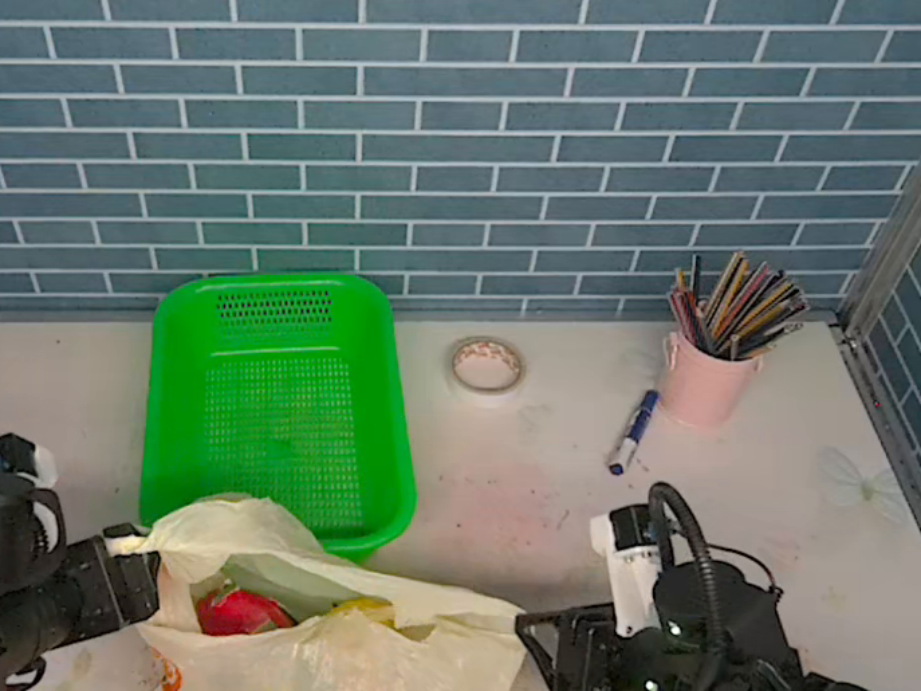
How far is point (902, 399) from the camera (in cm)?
119.7
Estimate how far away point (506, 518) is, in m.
1.041
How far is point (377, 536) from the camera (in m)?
0.924
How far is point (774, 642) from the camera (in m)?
0.592
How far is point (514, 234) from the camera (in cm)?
117.5
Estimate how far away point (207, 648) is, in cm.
76.8
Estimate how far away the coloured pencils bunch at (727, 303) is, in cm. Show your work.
Edge pixels: (687, 343), (767, 263)
Real size ≈ 11.9 cm
Size in pixels = sqrt((767 - 687)^2 + (343 - 263)^2) = 113 px
Focal length ≈ 990 px
Distance from the camera = focal length * real size / size in pixels = 990 * 11.9 / 113 = 104.3 cm
